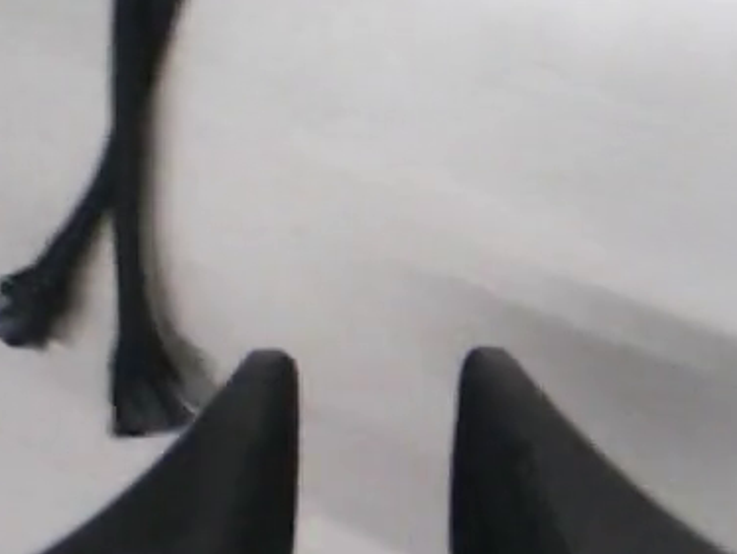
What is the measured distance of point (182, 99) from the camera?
0.669 feet

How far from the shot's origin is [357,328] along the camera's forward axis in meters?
0.204

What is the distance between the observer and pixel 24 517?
237 millimetres

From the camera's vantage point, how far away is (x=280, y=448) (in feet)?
0.329

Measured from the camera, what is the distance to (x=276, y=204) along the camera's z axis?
203 millimetres

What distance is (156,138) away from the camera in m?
0.208

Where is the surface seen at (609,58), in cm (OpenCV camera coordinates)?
(4.4, -4.0, 17.7)

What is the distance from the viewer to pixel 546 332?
0.193 meters

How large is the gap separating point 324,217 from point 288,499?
97 mm

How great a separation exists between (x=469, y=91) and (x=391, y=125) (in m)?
0.017

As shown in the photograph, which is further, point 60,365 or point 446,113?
point 60,365

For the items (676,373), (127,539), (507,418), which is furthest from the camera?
(676,373)

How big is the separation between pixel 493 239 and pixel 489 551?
99 mm

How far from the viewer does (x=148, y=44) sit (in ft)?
0.662

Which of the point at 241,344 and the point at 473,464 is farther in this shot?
the point at 241,344

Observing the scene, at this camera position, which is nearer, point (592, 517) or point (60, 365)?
point (592, 517)

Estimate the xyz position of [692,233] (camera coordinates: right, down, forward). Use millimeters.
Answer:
(59, -8, 180)

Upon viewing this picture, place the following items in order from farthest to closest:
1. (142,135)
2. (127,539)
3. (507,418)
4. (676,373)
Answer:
(142,135) → (676,373) → (507,418) → (127,539)

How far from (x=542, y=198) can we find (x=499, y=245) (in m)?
0.013

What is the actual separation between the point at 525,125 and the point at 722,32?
38 millimetres

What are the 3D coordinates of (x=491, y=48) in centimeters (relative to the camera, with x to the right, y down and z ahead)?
(2.3, -4.4, 18.3)

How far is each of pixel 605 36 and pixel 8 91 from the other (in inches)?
5.14

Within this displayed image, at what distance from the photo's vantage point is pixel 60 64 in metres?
0.210
